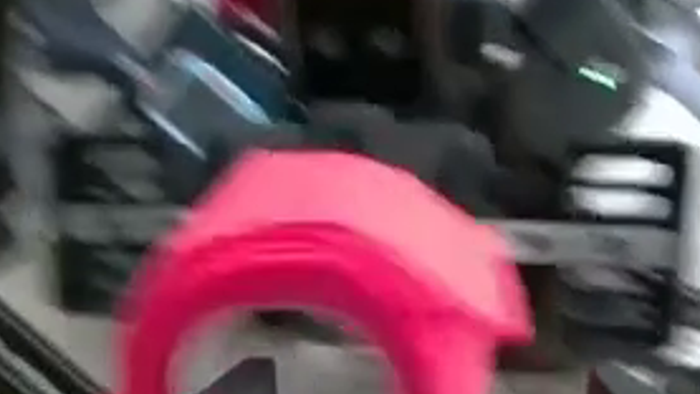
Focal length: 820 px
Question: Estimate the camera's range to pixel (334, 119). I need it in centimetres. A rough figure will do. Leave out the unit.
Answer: 23

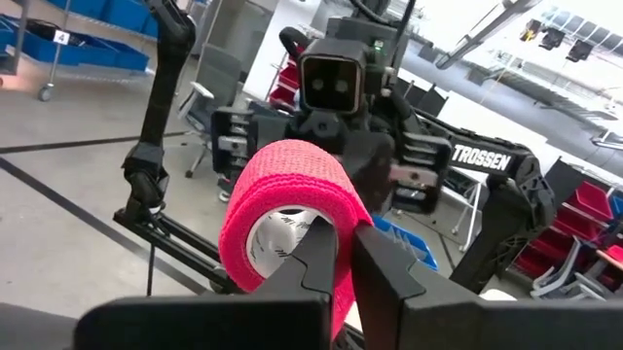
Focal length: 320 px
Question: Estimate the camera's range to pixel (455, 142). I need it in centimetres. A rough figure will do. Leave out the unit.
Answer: 37

